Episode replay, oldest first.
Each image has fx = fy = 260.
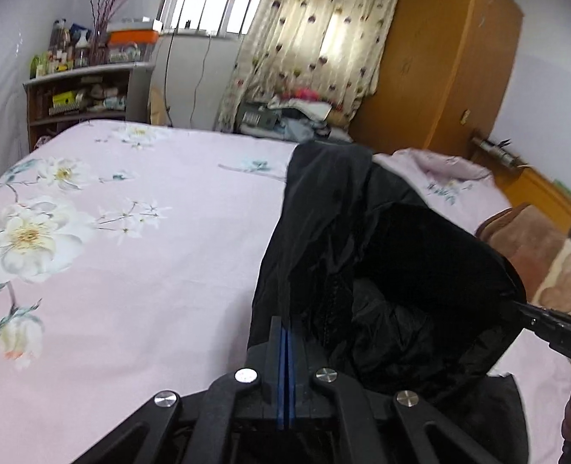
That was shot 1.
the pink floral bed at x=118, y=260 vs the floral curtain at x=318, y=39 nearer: pink floral bed
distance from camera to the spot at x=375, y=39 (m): 1.29
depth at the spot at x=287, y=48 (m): 1.33
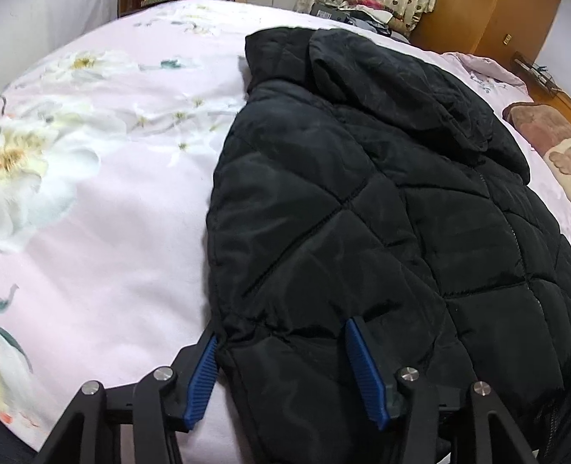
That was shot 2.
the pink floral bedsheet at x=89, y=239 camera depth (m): 0.12
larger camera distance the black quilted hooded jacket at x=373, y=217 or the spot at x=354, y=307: black quilted hooded jacket at x=373, y=217
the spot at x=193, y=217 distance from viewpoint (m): 0.15
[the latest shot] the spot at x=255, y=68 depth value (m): 0.24
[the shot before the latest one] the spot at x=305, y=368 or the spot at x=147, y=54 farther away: spot at x=147, y=54
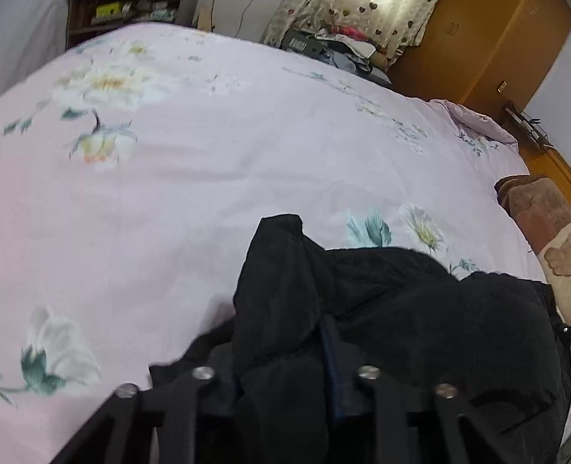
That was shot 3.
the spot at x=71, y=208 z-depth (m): 0.16
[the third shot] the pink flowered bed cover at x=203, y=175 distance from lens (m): 0.24
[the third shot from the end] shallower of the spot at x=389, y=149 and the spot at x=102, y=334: spot at x=102, y=334
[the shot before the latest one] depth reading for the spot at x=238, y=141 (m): 0.17
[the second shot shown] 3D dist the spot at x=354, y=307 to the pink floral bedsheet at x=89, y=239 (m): 0.15
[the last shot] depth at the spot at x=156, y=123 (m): 0.26
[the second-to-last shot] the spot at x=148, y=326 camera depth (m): 0.11
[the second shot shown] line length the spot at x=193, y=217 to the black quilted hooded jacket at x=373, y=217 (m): 0.11
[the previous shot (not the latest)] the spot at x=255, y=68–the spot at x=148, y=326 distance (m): 0.26
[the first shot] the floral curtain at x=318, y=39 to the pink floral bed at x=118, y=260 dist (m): 1.70
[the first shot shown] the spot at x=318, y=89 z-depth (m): 1.54
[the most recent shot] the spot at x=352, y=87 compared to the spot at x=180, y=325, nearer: spot at x=180, y=325
